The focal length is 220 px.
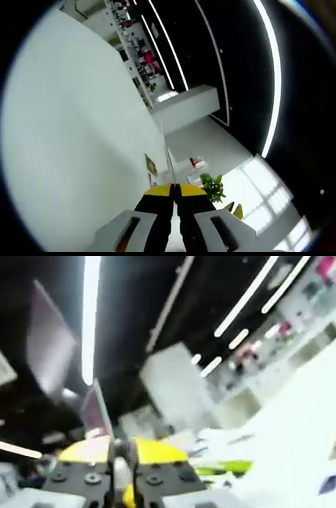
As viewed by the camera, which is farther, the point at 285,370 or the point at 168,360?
the point at 168,360

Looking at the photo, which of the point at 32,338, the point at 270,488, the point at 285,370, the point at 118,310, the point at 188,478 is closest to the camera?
the point at 188,478

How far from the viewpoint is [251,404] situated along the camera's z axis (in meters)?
3.48

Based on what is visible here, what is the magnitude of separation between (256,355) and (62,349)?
4985mm

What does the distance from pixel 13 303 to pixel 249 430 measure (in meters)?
2.54

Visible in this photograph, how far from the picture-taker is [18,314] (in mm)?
2044

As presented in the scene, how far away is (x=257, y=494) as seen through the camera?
25.1 cm

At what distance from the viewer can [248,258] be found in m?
3.65

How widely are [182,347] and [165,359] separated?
555mm

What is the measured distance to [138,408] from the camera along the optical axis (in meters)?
5.86

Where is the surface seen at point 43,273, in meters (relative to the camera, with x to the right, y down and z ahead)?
(-1.314, -1.142, 1.831)

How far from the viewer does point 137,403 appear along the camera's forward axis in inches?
229.55

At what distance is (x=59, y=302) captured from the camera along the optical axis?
2330 millimetres

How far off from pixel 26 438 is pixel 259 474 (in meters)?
5.82

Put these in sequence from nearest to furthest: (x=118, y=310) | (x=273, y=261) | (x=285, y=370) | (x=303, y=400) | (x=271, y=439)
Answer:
(x=271, y=439) → (x=303, y=400) → (x=285, y=370) → (x=118, y=310) → (x=273, y=261)

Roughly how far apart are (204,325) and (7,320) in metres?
4.50

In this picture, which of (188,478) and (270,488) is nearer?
(188,478)

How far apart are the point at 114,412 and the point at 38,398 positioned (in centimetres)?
265.5

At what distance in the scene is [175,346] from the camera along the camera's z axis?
17.630ft

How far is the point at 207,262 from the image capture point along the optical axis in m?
3.14

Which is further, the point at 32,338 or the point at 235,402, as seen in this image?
the point at 235,402

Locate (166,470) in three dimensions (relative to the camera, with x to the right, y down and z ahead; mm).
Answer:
(0, 37, 85)

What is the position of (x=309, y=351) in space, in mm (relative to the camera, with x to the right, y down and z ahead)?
(1942, -302, 2463)
